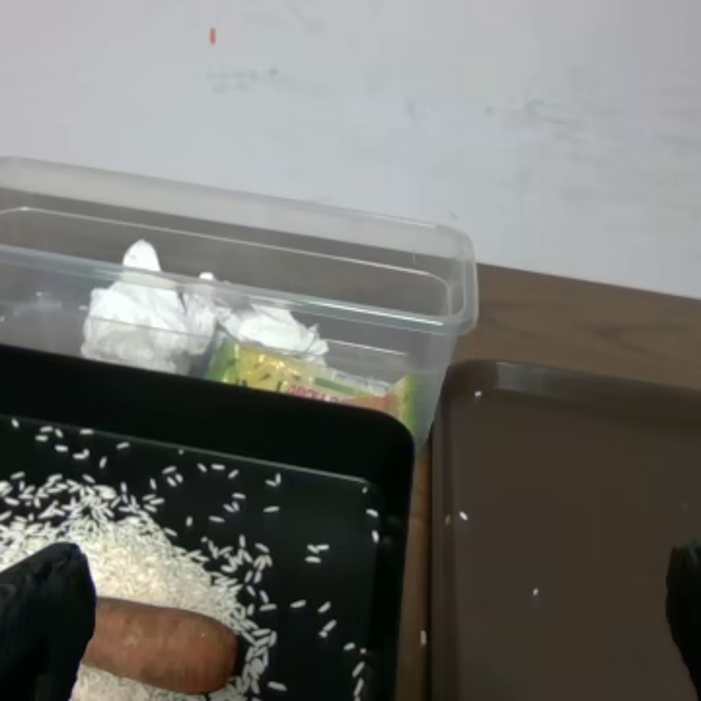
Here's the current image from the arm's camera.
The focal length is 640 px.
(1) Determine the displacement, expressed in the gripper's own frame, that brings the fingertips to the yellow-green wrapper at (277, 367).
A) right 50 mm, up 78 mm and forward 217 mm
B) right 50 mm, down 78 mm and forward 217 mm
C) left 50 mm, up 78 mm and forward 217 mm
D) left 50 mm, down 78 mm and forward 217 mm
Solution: D
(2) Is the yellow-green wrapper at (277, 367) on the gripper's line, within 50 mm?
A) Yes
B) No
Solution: B
